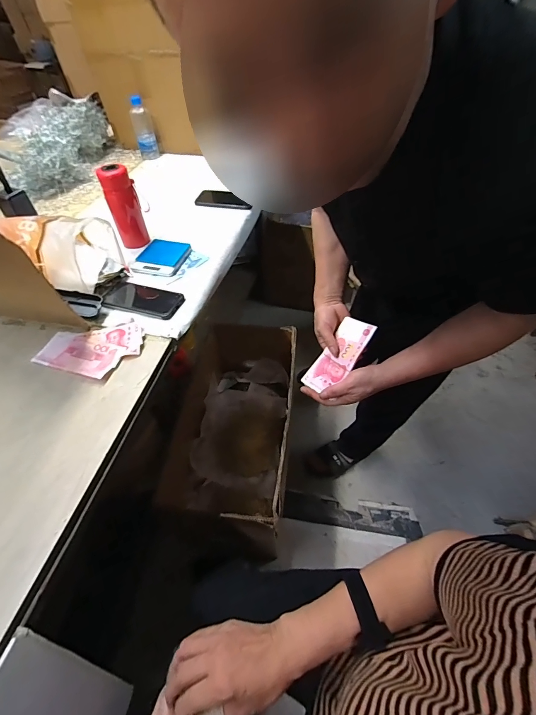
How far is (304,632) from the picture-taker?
35.4cm

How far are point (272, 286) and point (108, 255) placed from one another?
3.216ft

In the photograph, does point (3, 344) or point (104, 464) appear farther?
point (3, 344)

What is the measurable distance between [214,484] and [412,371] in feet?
2.591

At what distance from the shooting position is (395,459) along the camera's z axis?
1.230m

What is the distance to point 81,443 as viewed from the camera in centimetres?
49.4

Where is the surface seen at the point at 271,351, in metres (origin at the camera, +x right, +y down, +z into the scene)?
(0.013, -0.021, 1.214)

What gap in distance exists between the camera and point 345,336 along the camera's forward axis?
63.7cm

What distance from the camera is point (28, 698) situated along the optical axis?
1.149 feet

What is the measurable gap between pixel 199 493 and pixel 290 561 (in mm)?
360

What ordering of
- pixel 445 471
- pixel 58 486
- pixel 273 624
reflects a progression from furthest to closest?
pixel 445 471
pixel 58 486
pixel 273 624

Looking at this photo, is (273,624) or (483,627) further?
(273,624)

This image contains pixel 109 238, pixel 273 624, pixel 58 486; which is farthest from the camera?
pixel 109 238

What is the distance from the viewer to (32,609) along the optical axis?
37.6 cm

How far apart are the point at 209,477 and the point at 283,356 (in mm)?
487

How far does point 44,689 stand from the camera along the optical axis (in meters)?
0.359

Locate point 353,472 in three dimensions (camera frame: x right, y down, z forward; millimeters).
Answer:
(316, 424, 1197)

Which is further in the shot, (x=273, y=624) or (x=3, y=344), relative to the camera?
(x=3, y=344)

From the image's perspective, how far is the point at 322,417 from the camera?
133.1cm

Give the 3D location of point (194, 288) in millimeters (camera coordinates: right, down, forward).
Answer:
(-162, -152, 720)

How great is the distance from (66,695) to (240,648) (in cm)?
21.3

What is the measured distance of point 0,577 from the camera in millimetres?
395

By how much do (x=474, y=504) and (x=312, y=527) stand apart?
21.41 inches
